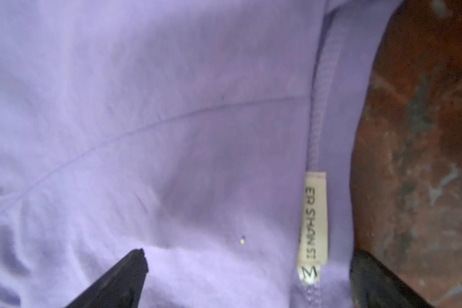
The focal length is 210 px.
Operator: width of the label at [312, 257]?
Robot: 1.1 centimetres
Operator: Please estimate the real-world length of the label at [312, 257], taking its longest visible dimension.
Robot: 5.0 centimetres
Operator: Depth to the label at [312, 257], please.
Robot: 9.5 centimetres
